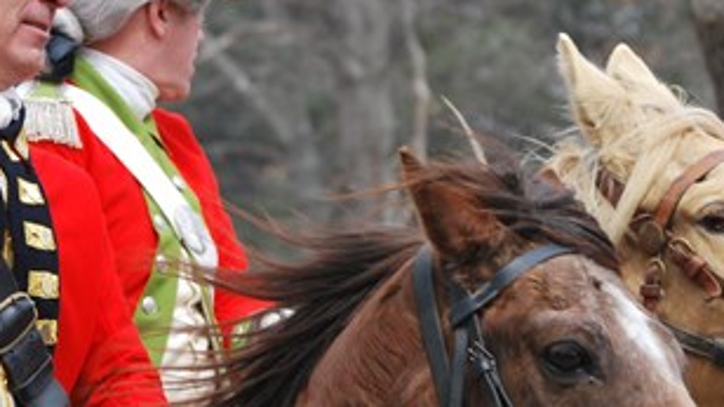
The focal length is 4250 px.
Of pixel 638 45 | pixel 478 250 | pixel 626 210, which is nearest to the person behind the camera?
pixel 478 250

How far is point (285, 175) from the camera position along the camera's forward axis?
5993 cm

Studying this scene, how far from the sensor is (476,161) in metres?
8.26

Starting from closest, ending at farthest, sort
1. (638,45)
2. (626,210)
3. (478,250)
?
1. (478,250)
2. (626,210)
3. (638,45)

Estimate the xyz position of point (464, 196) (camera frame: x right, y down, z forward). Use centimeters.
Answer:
(19, -1, 771)

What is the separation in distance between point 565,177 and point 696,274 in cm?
64

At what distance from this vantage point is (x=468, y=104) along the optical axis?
5403 cm

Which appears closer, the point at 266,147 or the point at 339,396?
the point at 339,396

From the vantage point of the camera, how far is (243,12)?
204 ft

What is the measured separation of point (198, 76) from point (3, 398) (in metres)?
53.5

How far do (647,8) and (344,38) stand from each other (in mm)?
8419

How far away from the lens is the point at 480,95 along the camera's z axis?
178 feet

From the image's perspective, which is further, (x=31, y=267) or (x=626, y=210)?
(x=626, y=210)

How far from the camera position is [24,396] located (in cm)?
827

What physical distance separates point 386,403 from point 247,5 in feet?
182

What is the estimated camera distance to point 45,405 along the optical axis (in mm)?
8274

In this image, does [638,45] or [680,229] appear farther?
[638,45]

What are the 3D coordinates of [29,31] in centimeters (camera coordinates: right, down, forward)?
(-67, -34, 850)

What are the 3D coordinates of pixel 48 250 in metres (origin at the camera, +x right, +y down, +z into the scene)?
(-0.63, 0.09, 8.53)

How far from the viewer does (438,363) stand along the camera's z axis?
7.55 m

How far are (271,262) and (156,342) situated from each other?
97.3 inches

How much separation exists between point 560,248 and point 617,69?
4.90 m

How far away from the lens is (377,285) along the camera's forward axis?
8.14 m
